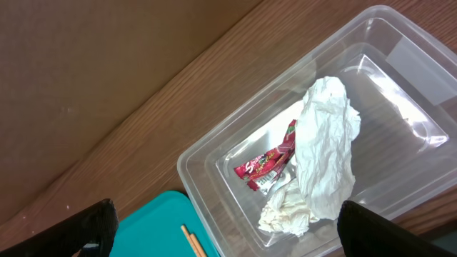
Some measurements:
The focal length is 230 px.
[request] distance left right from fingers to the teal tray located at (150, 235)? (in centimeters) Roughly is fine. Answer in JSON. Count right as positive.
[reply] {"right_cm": -15}
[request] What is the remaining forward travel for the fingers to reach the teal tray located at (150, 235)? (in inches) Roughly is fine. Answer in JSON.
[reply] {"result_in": 10}
